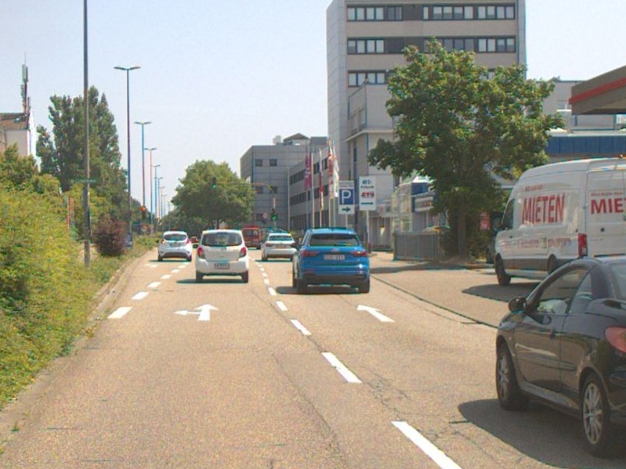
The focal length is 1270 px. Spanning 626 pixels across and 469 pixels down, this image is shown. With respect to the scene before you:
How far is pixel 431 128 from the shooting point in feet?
154

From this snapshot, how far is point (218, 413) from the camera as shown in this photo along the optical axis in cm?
1072

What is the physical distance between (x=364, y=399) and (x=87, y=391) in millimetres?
2625

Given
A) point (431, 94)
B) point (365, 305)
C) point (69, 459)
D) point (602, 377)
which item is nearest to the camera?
point (69, 459)

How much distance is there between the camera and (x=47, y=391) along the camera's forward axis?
1173cm

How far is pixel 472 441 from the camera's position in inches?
376

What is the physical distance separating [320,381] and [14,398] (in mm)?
3320

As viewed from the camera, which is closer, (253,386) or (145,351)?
(253,386)

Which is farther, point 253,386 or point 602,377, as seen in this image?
point 253,386

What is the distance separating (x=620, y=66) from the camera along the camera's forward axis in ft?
125

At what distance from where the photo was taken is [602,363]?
9.20 m

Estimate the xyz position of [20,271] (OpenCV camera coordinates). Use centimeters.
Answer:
(-282, 34, 1206)

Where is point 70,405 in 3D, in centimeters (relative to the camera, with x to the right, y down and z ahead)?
(-211, 143, 1094)

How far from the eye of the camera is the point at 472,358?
15.5 m

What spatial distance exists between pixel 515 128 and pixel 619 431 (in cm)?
3928

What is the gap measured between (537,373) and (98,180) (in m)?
27.0

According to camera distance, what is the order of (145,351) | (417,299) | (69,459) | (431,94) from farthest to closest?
(431,94), (417,299), (145,351), (69,459)

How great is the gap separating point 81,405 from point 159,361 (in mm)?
3785

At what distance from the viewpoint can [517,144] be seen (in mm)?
47390

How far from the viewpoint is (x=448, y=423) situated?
10.4 metres

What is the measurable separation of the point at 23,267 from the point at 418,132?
3532 centimetres

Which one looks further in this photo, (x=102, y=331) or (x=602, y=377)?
(x=102, y=331)

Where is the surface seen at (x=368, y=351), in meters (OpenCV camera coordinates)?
(0.70, 1.43, 16.33)
